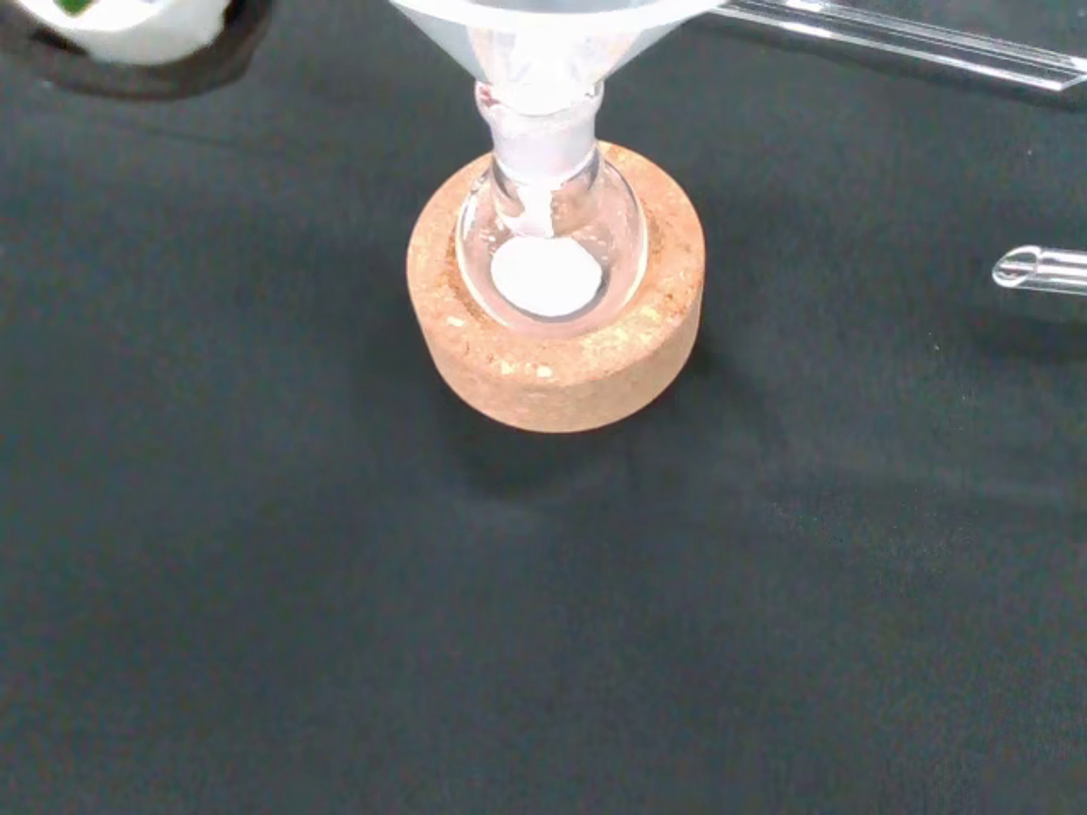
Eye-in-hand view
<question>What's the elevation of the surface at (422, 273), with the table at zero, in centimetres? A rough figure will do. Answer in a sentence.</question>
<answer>Relative to the table, the height of the surface at (422, 273) is 3 cm.</answer>
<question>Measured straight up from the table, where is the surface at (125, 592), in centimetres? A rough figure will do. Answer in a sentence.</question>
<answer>Measured up from the table, the surface at (125, 592) is at 0 cm.</answer>
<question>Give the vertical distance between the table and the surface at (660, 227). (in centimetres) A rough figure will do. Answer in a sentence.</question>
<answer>The surface at (660, 227) is 3 cm above the table.</answer>
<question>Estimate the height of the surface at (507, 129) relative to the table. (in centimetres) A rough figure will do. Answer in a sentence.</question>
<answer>The surface at (507, 129) is 9 cm above the table.</answer>
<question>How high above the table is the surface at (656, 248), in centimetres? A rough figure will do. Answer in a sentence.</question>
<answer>Measured up from the table, the surface at (656, 248) is at 3 cm.</answer>
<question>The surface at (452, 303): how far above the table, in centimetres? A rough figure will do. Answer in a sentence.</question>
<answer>Measured up from the table, the surface at (452, 303) is at 3 cm.</answer>
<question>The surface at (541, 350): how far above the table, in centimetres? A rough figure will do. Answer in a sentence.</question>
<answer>Relative to the table, the height of the surface at (541, 350) is 3 cm.</answer>
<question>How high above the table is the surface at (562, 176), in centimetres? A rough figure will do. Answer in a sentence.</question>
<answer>Measured up from the table, the surface at (562, 176) is at 7 cm.</answer>
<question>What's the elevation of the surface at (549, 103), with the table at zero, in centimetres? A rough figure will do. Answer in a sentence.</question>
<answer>Relative to the table, the height of the surface at (549, 103) is 10 cm.</answer>
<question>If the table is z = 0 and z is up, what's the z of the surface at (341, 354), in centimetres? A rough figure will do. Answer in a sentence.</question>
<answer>Measured up from the table, the surface at (341, 354) is at 0 cm.</answer>
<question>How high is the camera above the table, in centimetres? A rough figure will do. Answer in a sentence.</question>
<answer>The lens's height over the table is 25 cm.</answer>
